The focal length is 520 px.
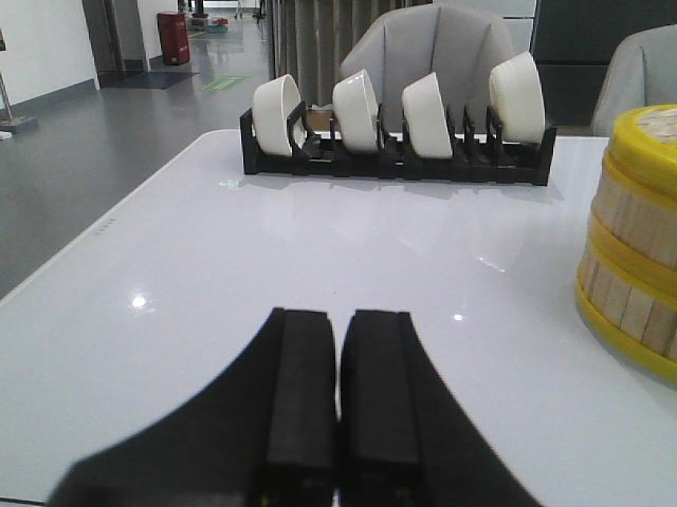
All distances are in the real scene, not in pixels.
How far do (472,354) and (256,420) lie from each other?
12.81 inches

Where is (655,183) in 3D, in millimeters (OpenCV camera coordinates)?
(201, -30, 332)

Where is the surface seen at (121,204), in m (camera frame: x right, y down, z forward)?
(-0.259, -0.030, 0.618)

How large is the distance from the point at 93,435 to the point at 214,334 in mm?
109

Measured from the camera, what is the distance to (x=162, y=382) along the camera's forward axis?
35.3cm

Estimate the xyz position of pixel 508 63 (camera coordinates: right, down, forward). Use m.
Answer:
(0.213, -0.210, 0.660)

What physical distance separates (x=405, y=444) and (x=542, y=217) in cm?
55.4

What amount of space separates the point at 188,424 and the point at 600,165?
2.533 feet

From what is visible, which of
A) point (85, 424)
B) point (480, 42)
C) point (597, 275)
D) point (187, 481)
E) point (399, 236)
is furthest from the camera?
point (480, 42)

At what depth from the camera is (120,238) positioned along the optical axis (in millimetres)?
544

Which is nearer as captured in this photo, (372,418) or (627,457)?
(372,418)

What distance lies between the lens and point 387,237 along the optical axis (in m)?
0.545

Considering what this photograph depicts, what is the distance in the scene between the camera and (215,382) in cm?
8.5

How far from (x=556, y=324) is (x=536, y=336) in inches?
0.99

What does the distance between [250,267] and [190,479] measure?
1.413 ft

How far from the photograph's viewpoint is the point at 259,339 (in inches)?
3.96

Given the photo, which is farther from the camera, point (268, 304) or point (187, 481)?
point (268, 304)

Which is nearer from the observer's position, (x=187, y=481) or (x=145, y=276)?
(x=187, y=481)

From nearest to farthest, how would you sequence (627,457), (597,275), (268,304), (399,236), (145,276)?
1. (627,457)
2. (597,275)
3. (268,304)
4. (145,276)
5. (399,236)

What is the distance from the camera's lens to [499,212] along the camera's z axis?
59.5cm

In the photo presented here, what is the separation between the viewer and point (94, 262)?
1.640ft

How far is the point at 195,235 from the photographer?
1.801 feet

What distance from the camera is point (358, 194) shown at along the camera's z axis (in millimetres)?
646
